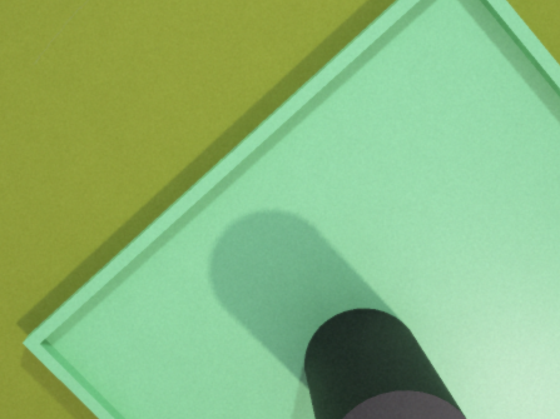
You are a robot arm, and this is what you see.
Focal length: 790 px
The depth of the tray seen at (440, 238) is 0.340 m.
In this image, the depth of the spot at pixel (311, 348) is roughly 0.338 m.
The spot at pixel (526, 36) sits 0.319 m from the camera.
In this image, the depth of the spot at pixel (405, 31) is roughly 0.324 m.
